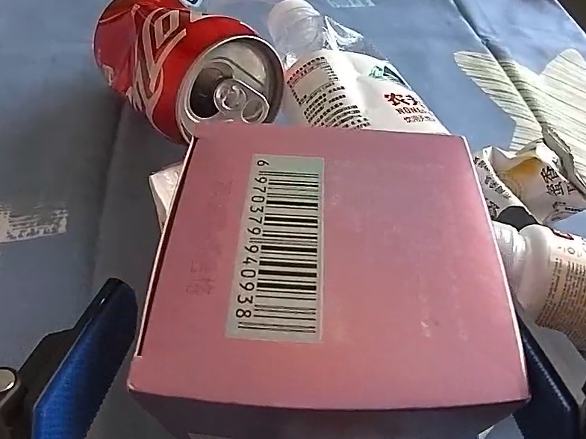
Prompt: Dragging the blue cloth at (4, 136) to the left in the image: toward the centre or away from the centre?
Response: Away from the centre

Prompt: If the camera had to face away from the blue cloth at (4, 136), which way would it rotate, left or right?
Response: Right

